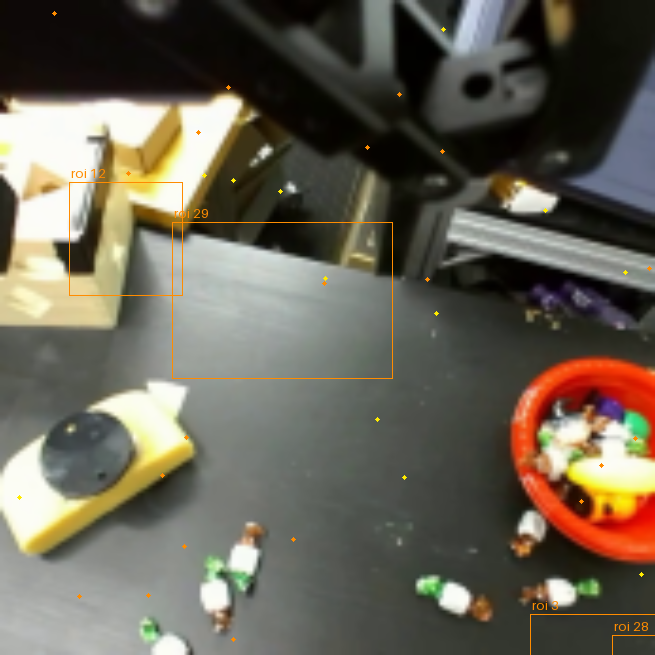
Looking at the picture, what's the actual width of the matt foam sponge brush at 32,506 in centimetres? 8.5
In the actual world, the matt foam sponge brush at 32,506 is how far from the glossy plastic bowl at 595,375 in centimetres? 48.4
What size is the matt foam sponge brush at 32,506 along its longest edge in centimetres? 16.8
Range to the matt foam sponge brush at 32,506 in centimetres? 52.4
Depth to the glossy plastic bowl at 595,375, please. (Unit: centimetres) 59.0
